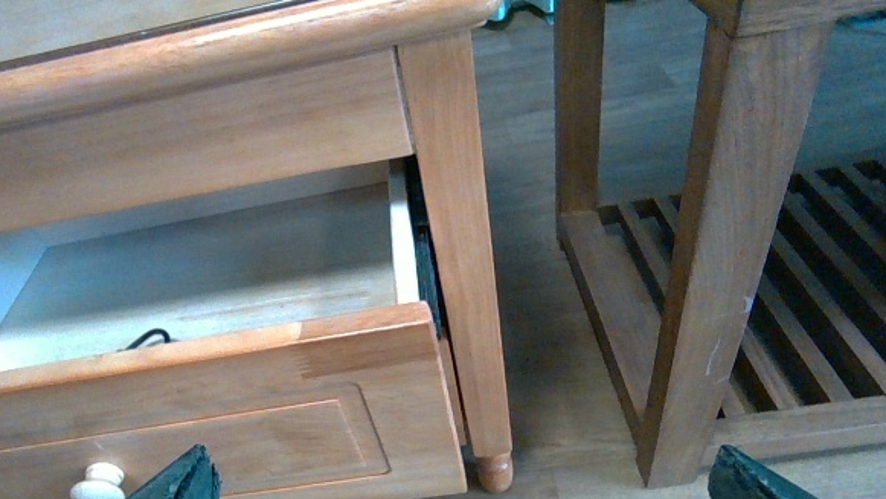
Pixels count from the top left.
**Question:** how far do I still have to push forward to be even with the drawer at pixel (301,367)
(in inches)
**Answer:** about 5.8 in

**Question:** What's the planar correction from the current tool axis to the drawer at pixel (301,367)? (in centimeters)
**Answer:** left 5.2 cm, down 8.1 cm

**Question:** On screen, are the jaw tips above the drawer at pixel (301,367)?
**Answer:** no

